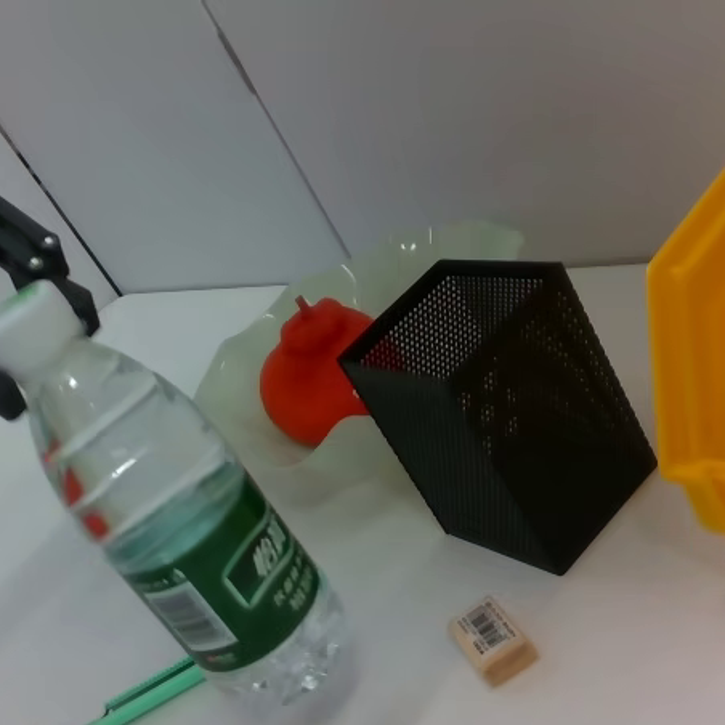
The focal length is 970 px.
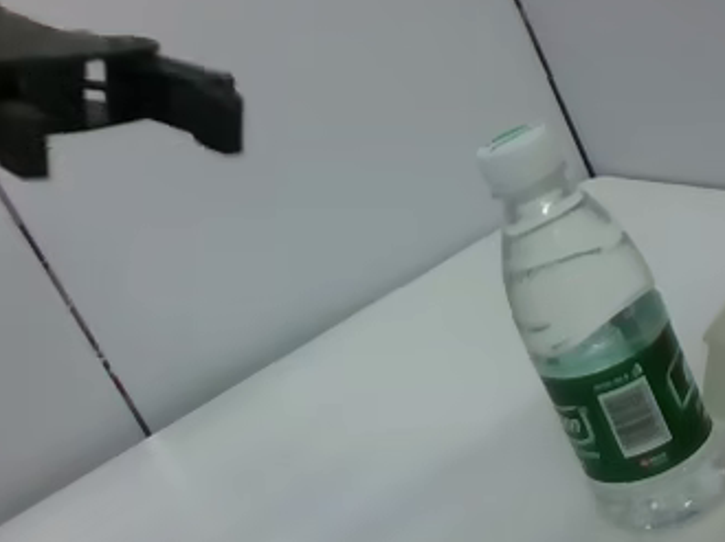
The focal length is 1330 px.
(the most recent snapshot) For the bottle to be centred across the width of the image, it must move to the left.
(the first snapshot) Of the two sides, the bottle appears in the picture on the left.
